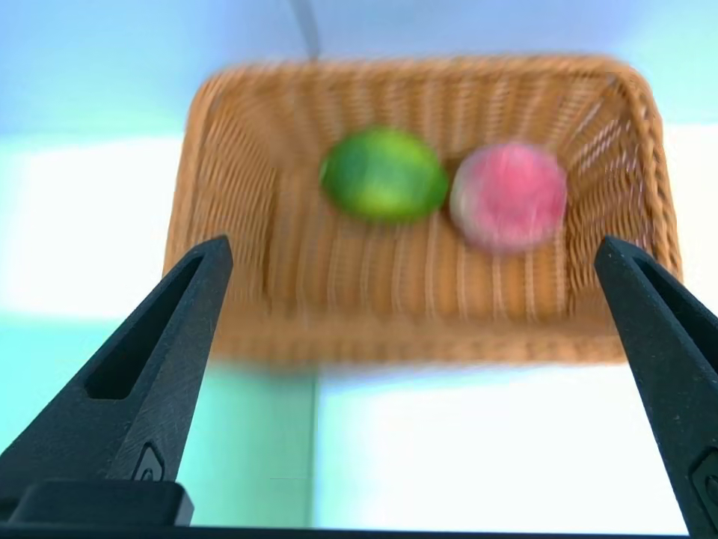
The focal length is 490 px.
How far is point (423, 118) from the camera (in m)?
0.35
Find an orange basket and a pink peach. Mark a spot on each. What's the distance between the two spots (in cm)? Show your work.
Orange basket: at (247, 202), depth ≈ 35.4 cm
Pink peach: at (510, 195), depth ≈ 29.6 cm
Gap across the image ≈ 17.5 cm
Depth gap = 35.4 - 29.6 = 5.8 cm
Total distance = sqrt(gap across the image^2 + depth gap^2) = sqrt(17.5^2 + 5.8^2) = 18.4 cm
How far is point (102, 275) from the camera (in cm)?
38.7
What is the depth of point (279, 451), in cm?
33.5
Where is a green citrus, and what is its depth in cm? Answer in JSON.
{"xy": [383, 174], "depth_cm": 31.1}
